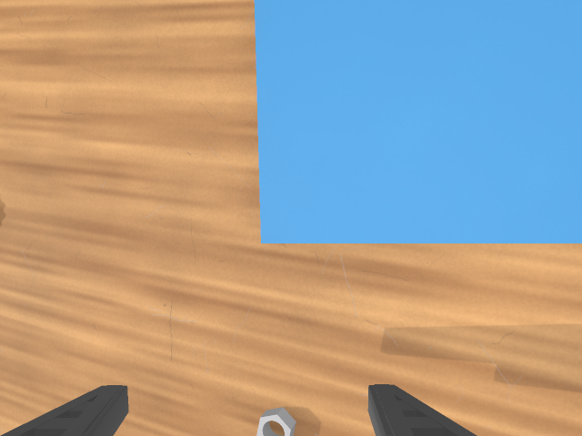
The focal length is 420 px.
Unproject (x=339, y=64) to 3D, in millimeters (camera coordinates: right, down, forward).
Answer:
(13, -41, 114)

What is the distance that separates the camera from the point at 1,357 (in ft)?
0.538

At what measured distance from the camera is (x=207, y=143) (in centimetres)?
13.2

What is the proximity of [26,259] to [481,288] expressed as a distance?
156 millimetres

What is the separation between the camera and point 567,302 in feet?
0.330

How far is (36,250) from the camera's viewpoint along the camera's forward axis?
15.7 centimetres

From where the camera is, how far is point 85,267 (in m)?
0.149

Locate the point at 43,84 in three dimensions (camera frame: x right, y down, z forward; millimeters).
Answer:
(-90, -49, 154)

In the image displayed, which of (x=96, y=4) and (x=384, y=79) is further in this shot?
(x=96, y=4)

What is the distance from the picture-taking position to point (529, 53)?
0.324 feet

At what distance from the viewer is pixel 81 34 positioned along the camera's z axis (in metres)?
0.148

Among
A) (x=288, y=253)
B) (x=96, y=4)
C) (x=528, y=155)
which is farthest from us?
(x=96, y=4)

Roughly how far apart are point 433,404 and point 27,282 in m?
0.146

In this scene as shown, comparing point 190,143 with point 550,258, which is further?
point 190,143

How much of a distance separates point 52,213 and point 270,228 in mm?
87

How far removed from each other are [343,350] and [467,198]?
5.3 cm

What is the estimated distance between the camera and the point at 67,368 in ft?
0.502
